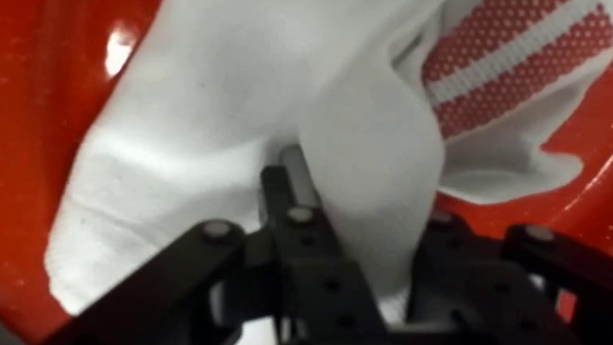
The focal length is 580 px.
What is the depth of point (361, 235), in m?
0.126
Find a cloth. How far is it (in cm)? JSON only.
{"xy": [399, 15], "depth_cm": 13.7}
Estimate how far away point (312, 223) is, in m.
0.126
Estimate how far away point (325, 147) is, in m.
0.137
